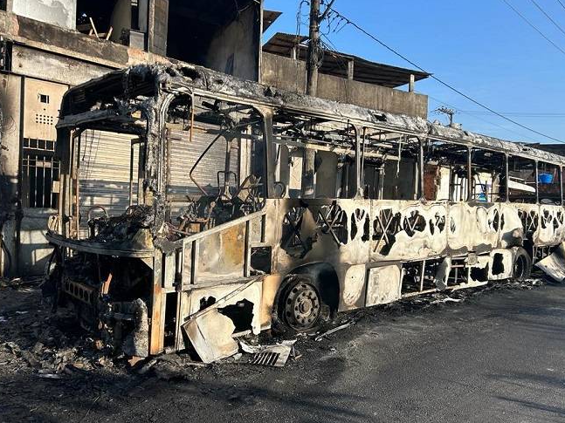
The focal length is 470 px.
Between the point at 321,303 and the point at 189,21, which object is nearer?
the point at 321,303

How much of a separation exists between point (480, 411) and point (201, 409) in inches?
91.3

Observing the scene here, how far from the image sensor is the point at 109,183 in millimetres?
8918

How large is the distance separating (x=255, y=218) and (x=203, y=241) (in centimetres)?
73

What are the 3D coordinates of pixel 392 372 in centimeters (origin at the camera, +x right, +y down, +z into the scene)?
(112, 164, 474)

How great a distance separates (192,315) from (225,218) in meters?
1.76

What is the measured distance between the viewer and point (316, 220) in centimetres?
587

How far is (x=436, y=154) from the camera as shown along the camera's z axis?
9.42 metres

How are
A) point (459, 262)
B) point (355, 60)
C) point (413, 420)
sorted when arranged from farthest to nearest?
point (355, 60) → point (459, 262) → point (413, 420)

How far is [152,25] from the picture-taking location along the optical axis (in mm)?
10698

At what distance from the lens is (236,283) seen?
4978 mm

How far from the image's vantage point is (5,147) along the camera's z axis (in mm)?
8628

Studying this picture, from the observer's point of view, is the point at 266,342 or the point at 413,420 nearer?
the point at 413,420

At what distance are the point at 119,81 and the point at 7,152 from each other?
4957mm

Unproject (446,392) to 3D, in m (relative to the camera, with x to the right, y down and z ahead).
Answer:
(1.50, 1.66, 4.25)

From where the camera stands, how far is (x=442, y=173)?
10417mm

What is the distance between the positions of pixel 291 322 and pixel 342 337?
0.71 meters

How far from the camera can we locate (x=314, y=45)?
1180 centimetres

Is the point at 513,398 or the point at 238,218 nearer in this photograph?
the point at 513,398

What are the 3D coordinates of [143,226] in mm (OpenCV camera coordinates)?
(-1237, 133, 4228)

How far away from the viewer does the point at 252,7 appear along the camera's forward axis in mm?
12734

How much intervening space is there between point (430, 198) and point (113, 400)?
7.10m

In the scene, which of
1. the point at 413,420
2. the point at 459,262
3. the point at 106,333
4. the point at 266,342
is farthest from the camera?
the point at 459,262
